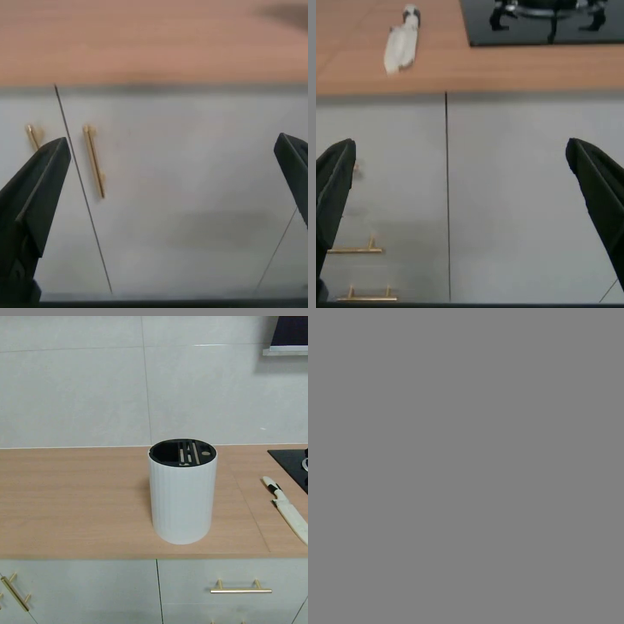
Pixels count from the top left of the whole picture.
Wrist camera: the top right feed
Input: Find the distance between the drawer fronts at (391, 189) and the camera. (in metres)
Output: 0.470 m, roughly.
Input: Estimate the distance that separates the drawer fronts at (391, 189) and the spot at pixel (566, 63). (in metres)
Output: About 0.324 m, straight-line.
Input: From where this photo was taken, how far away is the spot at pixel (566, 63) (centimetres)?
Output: The depth is 35.2 cm.
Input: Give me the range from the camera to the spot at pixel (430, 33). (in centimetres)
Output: 42.0 cm or so.
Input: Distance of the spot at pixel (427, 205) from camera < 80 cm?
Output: yes
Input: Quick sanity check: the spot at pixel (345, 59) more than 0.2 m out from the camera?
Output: yes
